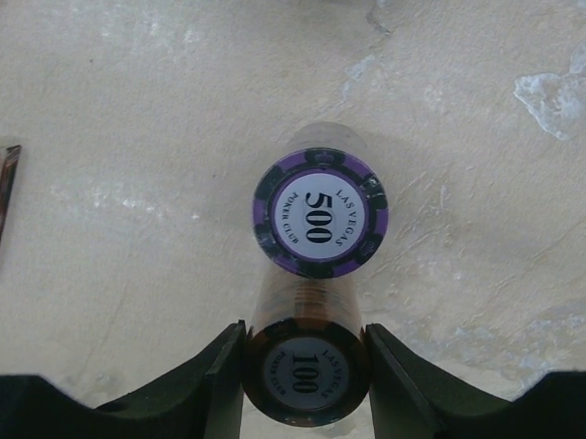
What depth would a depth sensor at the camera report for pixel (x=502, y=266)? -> 7.8 inches
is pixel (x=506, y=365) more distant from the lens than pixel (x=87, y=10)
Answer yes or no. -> yes
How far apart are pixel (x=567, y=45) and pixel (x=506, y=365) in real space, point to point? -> 5.9 inches
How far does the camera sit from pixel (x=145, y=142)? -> 7.5 inches
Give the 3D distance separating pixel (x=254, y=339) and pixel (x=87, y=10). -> 5.7 inches
